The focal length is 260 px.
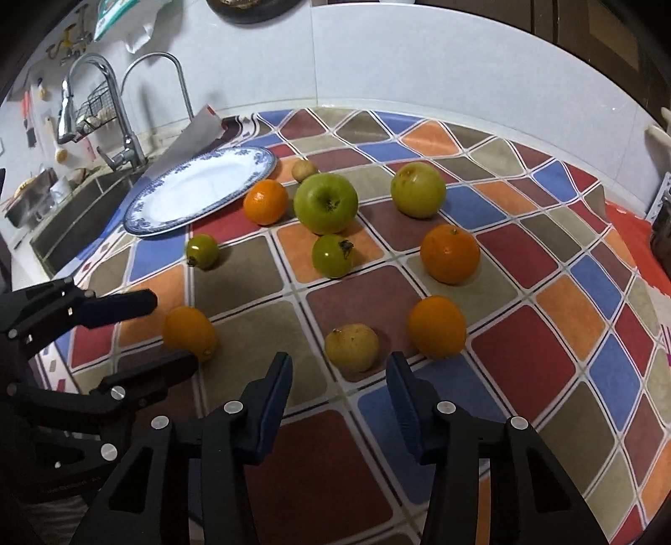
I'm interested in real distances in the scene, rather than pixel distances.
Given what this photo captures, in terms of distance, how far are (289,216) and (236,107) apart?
395 millimetres

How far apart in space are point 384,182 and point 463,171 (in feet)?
0.41

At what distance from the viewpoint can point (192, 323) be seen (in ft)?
0.42

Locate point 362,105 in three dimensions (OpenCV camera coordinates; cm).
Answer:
(3.8, -30.3, 34.9)

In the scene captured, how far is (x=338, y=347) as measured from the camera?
0.404ft

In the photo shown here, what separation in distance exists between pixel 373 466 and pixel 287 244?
0.545 feet

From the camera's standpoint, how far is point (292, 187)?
26.1cm

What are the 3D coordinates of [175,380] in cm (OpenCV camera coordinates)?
(-8.2, 4.7, 10.6)

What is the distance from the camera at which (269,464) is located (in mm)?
103

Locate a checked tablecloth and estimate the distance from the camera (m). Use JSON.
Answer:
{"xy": [524, 352], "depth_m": 0.133}

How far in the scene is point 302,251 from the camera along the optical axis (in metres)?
0.20

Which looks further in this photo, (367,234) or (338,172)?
(338,172)

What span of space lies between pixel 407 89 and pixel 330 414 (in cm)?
43.9

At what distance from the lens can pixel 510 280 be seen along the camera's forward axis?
17.1 cm

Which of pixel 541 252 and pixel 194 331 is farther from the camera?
pixel 541 252

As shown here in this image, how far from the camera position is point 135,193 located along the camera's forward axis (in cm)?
31.8

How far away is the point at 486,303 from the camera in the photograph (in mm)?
159

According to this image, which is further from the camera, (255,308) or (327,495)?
(255,308)
